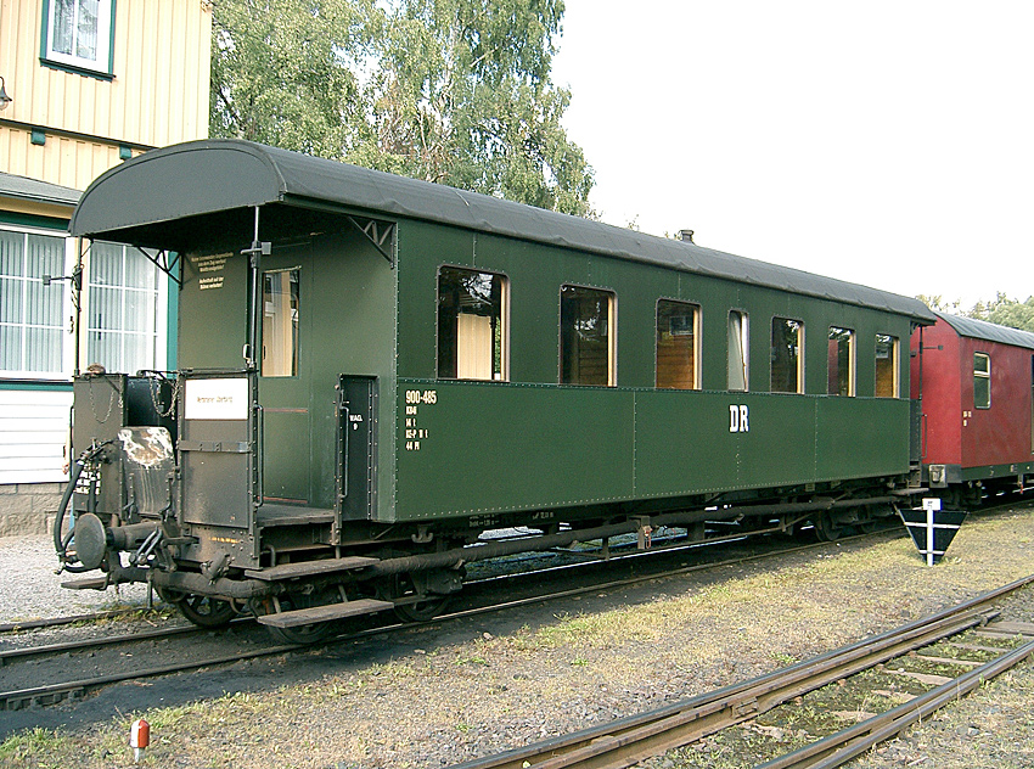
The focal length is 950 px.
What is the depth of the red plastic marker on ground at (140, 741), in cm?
473.8
